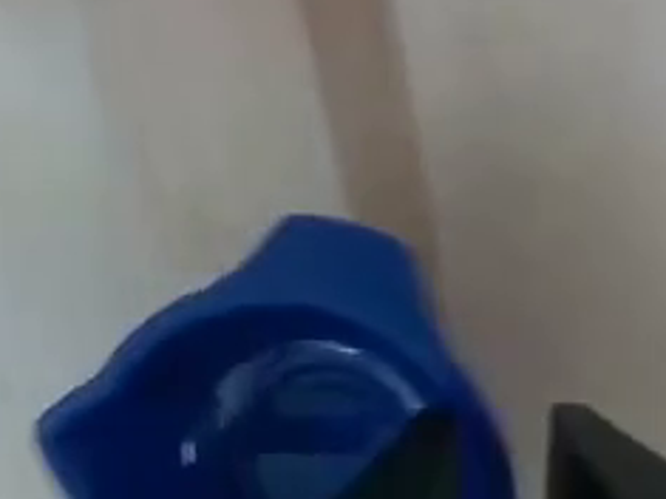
How far is point (123, 109) from where the picture was taken (centimetres)? Answer in a sentence.
Point (123, 109) appears at a camera distance of 13.1 cm.

Point (247, 404) to point (307, 489), how far (centimetres)? Answer in a sentence.
The estimated distance from point (307, 489) to point (247, 404) is 1.3 cm.

So how far away from us is point (247, 404) in this picture (centimetres)? Answer in a sentence.
The distance between the camera and point (247, 404) comes out to 12.1 cm.

Estimate the distance between the camera and point (568, 287). Use centimetres. Answer in a sentence.
Relative to the camera, point (568, 287) sits at a depth of 11.7 cm.

How much is the distance from point (367, 253) to point (123, 109) (centimetres)? Answer in a sentence.
In the real scene, point (367, 253) and point (123, 109) are separated by 4.0 cm, point to point.

Work out which of point (247, 392) and point (395, 463) is closer to the camera. Answer in a sentence.
Measured from the camera, the closer of point (247, 392) and point (395, 463) is point (395, 463).

